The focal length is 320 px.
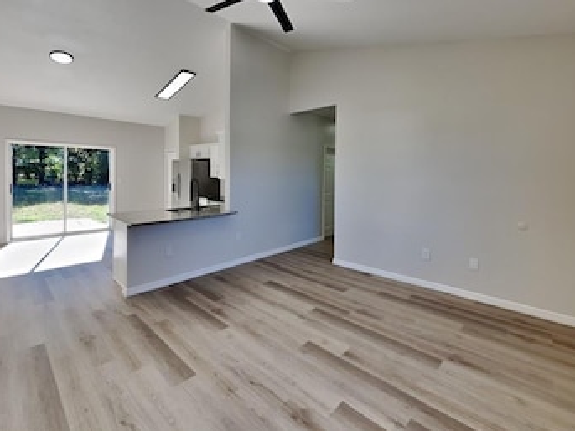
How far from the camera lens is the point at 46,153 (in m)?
5.92

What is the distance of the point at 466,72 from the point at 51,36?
480 cm

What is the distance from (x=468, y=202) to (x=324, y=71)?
260 centimetres

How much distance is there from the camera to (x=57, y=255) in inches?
192

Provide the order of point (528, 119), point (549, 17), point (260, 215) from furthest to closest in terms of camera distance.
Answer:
point (260, 215), point (528, 119), point (549, 17)

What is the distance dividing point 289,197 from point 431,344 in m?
3.09

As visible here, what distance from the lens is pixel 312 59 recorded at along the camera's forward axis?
15.0ft

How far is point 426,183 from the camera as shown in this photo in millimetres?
3803

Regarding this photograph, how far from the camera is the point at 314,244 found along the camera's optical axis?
227 inches

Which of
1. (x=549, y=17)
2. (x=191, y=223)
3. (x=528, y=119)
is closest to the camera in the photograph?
(x=549, y=17)

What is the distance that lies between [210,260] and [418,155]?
2.94 m

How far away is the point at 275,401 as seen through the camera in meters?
1.99

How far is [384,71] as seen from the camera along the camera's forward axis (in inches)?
155

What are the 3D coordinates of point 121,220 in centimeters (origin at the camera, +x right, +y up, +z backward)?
(-191, -3, -355)

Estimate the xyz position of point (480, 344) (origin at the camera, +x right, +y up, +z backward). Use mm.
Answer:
(1542, -1015, -2710)

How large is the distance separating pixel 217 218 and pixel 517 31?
150 inches

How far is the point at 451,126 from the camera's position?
3.56 metres

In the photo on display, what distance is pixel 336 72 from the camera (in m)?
4.36

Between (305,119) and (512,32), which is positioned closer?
(512,32)

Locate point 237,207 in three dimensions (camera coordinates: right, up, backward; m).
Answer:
(-0.73, 0.16, -4.41)

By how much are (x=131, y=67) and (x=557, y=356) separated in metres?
5.74

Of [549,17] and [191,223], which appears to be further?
[191,223]

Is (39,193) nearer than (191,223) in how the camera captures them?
No
